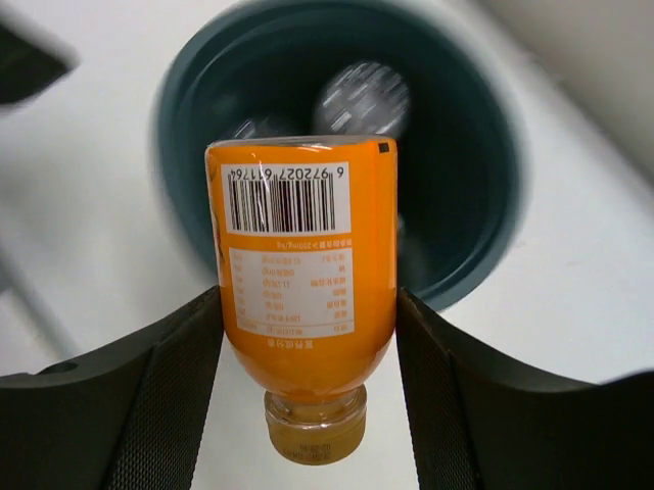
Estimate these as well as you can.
the spot at pixel <557, 333> depth (millimeters) ... 487
the spot at pixel <563, 173>/the spot at pixel <541, 372> closer to camera ... spot at pixel <541, 372>
camera-to-spot at pixel <186, 341> distance (millimeters) ... 108
the spot at pixel <436, 352> camera range (millimeters) ... 92
depth of the spot at pixel <20, 169> (millimeters) ... 447
distance the spot at pixel <557, 333> to the spot at pixel <563, 173> (millimeters) ... 217
range to the spot at pixel <40, 193> (millimeters) ... 445
